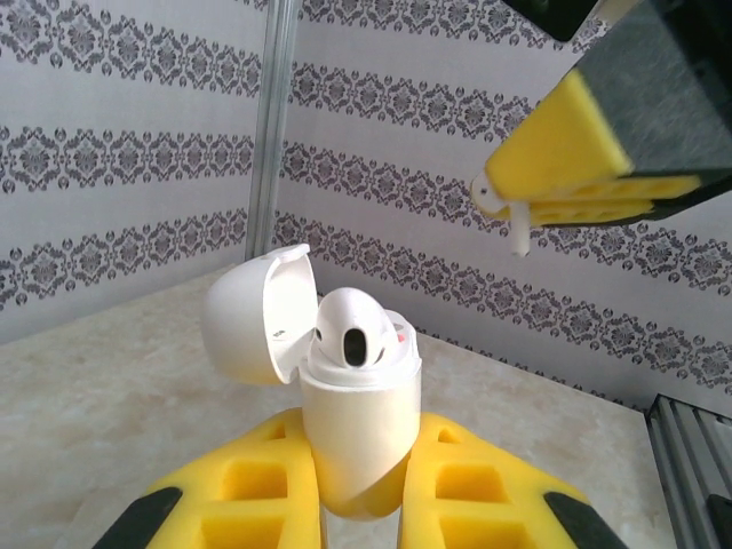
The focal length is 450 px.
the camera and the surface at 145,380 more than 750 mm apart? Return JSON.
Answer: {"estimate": false}
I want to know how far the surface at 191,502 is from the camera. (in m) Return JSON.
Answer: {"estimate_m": 0.060}
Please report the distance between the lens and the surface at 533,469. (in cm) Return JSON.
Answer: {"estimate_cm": 6.9}
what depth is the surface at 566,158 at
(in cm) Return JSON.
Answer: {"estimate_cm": 13.3}
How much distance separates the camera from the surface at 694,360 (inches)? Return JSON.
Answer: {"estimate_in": 24.9}
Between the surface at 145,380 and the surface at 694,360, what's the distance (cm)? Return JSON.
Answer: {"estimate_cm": 72.6}
